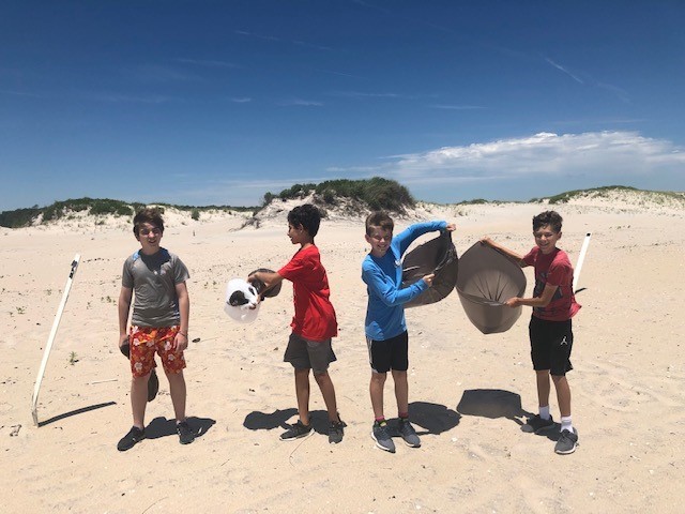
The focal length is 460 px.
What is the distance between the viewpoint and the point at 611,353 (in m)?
6.34

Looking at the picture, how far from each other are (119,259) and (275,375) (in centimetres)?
1287

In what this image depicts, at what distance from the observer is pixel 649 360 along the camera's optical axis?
603 cm

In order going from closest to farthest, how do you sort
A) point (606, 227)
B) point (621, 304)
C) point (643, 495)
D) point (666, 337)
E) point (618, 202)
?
point (643, 495)
point (666, 337)
point (621, 304)
point (606, 227)
point (618, 202)

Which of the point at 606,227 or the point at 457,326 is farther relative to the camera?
the point at 606,227

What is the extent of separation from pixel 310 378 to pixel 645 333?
518 centimetres

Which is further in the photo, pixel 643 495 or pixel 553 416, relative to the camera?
pixel 553 416

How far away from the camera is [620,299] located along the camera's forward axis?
8.98m

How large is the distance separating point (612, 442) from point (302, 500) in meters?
2.80

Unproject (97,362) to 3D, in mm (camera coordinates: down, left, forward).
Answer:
(1467, 3404, 6418)

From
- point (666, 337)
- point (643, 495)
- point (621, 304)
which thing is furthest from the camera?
point (621, 304)

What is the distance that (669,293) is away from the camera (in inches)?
355

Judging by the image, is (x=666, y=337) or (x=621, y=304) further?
(x=621, y=304)

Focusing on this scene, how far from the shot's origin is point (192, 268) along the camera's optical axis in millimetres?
14547

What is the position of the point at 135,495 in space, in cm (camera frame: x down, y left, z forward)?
(180, 157, 349)

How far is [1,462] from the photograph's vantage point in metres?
4.00

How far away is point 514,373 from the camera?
5895 mm

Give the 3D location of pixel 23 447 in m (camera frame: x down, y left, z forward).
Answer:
(1.75, 2.94, 4.24)

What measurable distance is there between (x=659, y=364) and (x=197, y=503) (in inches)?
224

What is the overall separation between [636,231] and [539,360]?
19378mm

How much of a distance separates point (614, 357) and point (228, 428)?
5.09 m

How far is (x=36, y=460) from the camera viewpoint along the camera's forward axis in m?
4.00

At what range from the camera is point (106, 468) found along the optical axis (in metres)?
3.85
